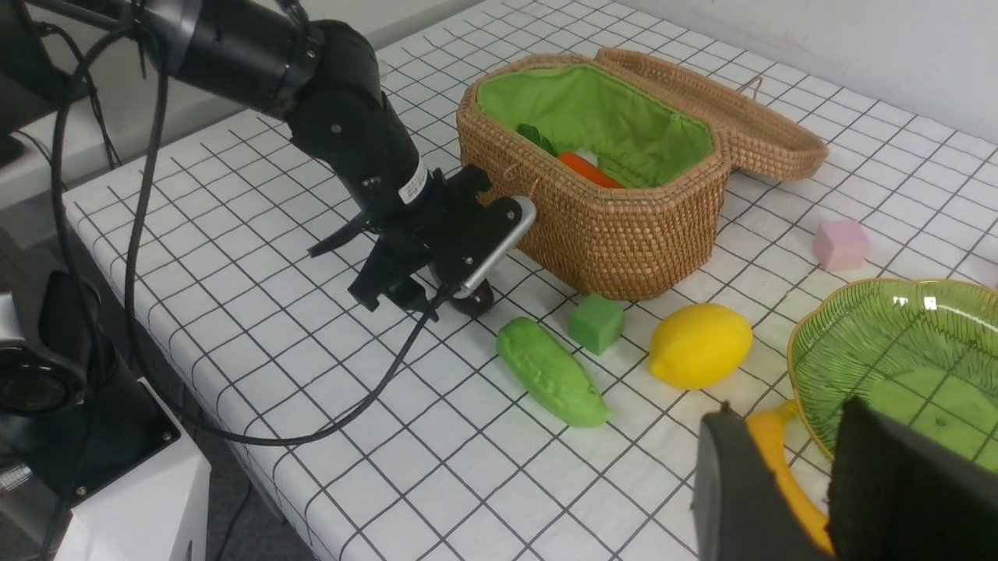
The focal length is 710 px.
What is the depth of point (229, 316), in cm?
70.2
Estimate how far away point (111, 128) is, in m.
0.976
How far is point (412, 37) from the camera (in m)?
1.111
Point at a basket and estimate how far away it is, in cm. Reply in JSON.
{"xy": [621, 240], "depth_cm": 61.2}
